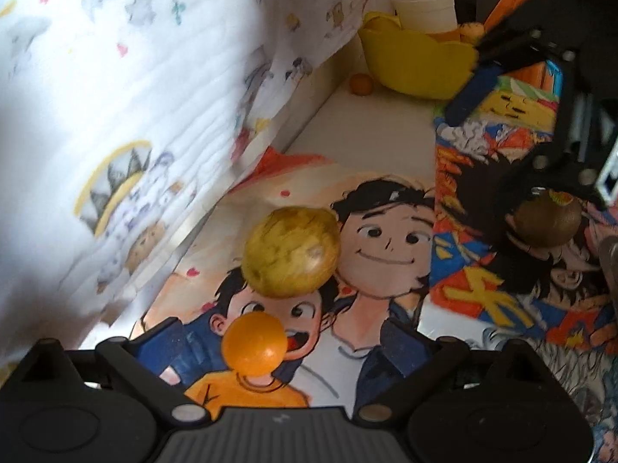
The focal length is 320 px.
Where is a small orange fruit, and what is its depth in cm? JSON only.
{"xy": [255, 343], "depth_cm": 15.1}
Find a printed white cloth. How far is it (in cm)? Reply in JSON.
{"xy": [108, 96], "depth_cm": 7.3}
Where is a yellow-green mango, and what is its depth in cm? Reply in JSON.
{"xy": [292, 253], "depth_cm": 16.3}
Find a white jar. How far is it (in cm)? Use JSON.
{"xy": [423, 10], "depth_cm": 28.0}
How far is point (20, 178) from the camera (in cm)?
5.6
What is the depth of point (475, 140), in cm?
29.4
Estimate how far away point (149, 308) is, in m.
0.193
